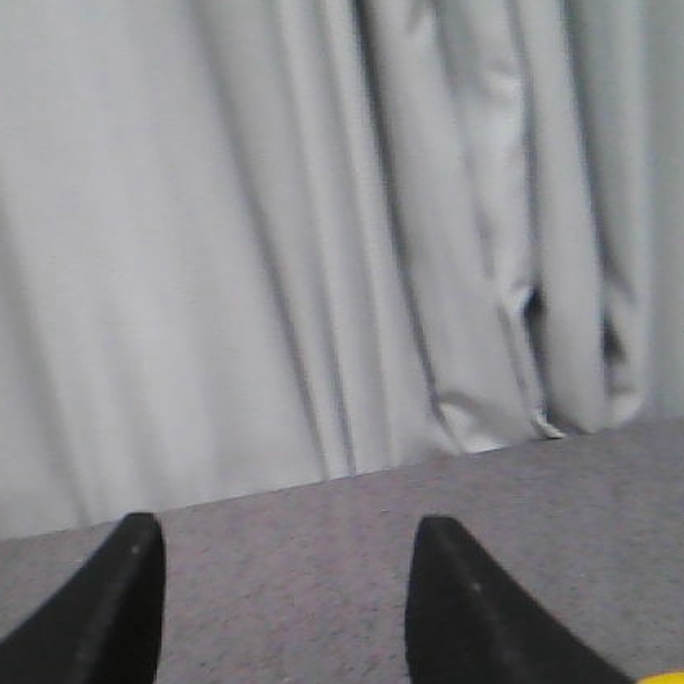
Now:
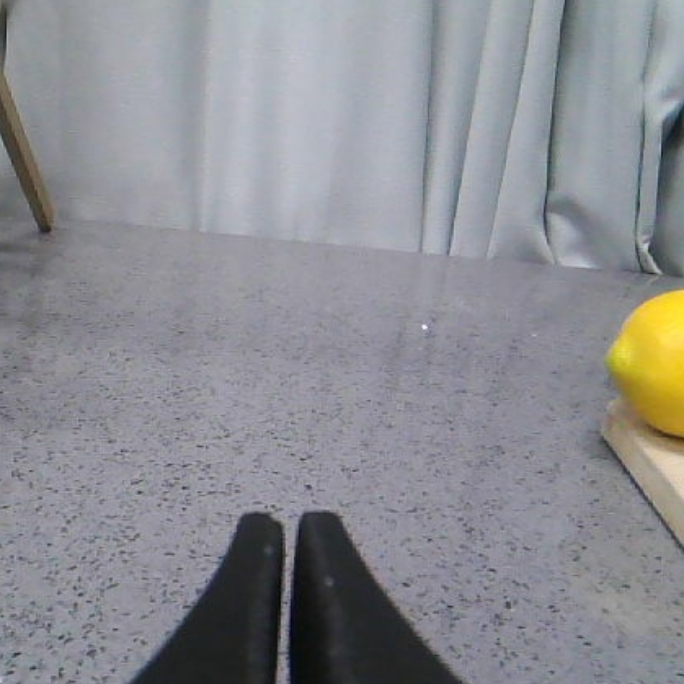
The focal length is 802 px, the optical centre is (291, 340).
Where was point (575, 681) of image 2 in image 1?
out of view
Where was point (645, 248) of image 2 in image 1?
[542, 420]
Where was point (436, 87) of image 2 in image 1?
[294, 321]
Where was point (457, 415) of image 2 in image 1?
out of view
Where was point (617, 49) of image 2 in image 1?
[459, 255]
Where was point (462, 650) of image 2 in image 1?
out of view
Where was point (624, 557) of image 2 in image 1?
out of view
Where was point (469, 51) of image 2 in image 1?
[316, 285]
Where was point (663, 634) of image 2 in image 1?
out of view
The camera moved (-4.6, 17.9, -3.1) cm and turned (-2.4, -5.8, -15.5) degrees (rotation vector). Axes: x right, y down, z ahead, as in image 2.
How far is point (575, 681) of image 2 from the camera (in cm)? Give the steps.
Match in image 1: out of view, so can't triangulate
Depth by eye ≈ 23.5 cm
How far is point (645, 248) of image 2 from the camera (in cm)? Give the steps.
Match in image 1: (542, 420)
Lens distortion: small
With the camera's turn undone = (542, 420) rotated by (2.4, 5.8, 15.5) degrees = (604, 466)
Shift in y = 466 - 248 = 218 px
Pixels from centre = 466 - 340 = 126 px
Depth = (focal length · move down - pixels from centre · move ahead) / shift = (802 · 17.9 - 126 · (-3.1)) / 218 = (14355.8 - (-390.6)) / 218 = 14746.4 / 218 = 67.6 cm
